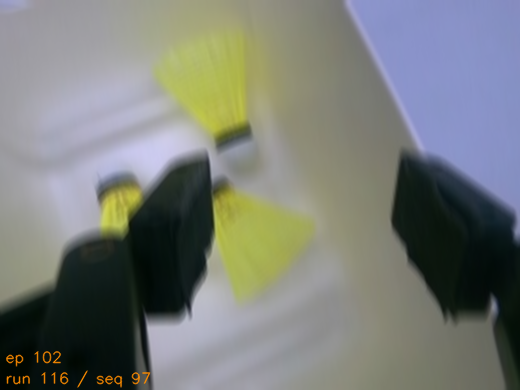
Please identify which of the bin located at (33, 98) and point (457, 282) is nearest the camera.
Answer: point (457, 282)
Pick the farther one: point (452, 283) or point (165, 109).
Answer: point (165, 109)
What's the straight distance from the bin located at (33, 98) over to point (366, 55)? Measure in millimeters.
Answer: 251 millimeters
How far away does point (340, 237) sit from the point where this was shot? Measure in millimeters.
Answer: 251 millimeters
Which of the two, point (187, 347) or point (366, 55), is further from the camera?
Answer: point (366, 55)
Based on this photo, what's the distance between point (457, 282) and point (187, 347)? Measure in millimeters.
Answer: 196 millimeters
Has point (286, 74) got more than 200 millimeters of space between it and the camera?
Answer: yes
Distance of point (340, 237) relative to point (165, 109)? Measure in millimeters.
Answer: 158 millimeters
